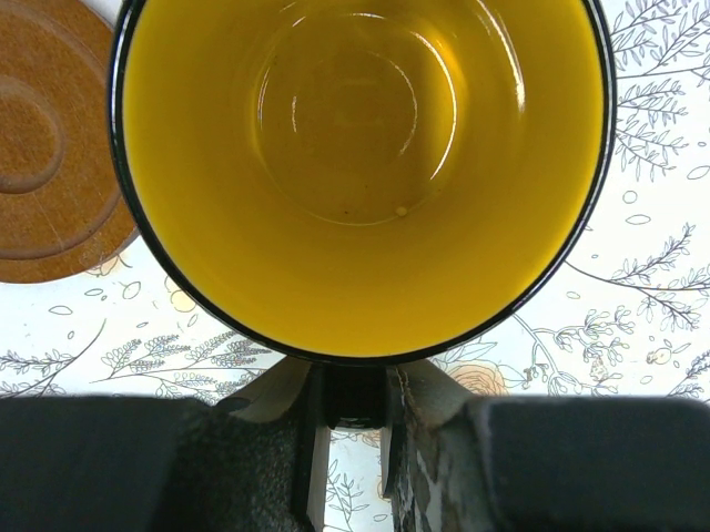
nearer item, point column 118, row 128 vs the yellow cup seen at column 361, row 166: point column 118, row 128
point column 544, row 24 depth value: 87 millimetres
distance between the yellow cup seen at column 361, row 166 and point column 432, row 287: 71 millimetres
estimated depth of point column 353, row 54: 145 millimetres
